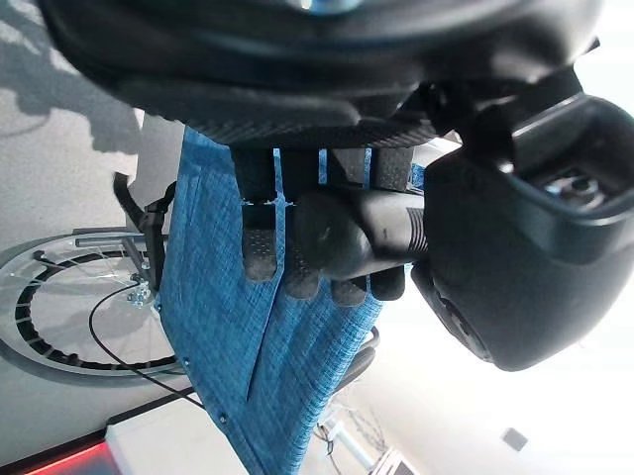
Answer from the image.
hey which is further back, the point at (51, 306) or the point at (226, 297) point at (51, 306)
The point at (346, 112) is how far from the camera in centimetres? 6
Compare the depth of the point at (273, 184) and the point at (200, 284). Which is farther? point at (200, 284)
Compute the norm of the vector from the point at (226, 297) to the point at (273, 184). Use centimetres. 32
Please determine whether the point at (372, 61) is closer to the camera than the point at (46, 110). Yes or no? yes
